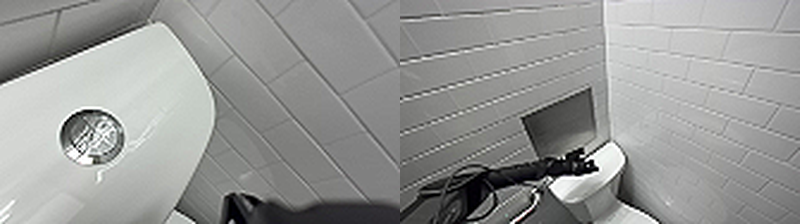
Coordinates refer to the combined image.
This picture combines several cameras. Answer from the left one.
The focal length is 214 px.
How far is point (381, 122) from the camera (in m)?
0.318
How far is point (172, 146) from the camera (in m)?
0.259
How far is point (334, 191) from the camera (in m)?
0.422
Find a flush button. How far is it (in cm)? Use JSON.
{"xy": [91, 137], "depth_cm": 20.9}
